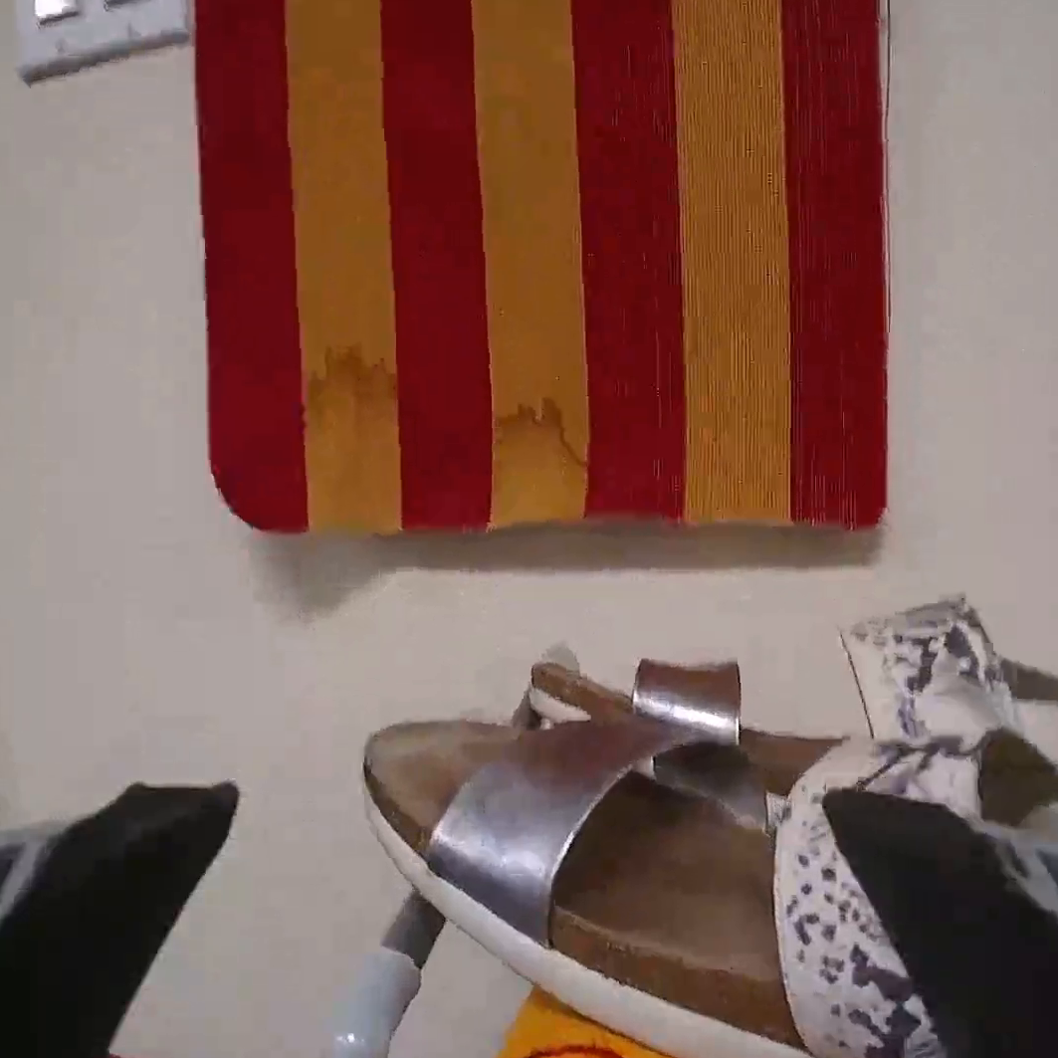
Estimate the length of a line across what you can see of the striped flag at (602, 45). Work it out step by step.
True size ≈ 32.9 cm
Opposite edges: (197, 51), (880, 42)
Size in pixels = √((880 - 197)² + (51 - 42)²) = 683 px
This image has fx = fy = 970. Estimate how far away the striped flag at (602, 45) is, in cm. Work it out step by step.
Distance from the camera = focal length · true size / size in pixels = 970 · 32.9 / 683 = 46.7 cm
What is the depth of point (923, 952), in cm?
9.5
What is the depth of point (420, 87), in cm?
46.3
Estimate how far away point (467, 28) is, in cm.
45.4
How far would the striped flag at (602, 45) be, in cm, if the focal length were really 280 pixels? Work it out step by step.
Distance from the camera = focal length · true size / size in pixels = 280 · 32.9 / 683 = 13.5 cm
